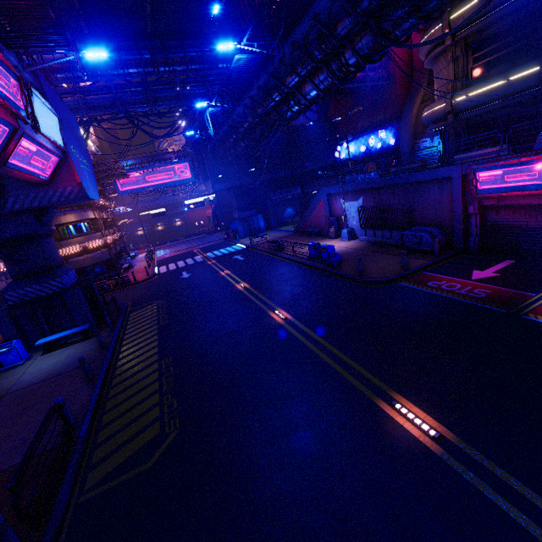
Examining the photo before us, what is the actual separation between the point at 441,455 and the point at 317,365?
4028 mm

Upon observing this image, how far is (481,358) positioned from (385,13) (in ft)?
42.1

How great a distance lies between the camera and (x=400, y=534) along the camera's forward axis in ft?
14.5

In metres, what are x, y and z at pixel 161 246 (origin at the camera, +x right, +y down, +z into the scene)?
(-22.71, -5.17, 56.12)

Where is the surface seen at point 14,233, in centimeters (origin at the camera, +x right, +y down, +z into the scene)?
(-1347, -198, 1425)

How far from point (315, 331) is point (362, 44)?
12.8 m

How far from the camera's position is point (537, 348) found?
7559mm

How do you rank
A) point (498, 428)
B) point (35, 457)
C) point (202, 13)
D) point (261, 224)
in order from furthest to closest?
point (261, 224) > point (202, 13) > point (35, 457) > point (498, 428)

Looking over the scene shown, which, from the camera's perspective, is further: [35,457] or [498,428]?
[35,457]

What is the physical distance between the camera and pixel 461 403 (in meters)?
6.45

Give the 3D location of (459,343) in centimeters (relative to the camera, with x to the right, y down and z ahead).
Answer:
(588, 226, 845)

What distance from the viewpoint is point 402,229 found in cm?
1858

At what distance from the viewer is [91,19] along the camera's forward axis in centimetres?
1841

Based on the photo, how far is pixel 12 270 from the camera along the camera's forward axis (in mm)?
14797

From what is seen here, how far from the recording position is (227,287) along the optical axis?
19188 mm

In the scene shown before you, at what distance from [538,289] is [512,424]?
24.1 ft

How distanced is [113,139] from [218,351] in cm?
6663

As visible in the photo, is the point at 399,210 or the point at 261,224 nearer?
the point at 399,210

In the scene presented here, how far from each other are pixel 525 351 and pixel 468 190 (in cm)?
1016

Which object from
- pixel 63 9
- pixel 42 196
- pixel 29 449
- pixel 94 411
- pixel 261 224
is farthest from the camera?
pixel 261 224

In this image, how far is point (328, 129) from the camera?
40938mm

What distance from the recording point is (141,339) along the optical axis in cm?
1403
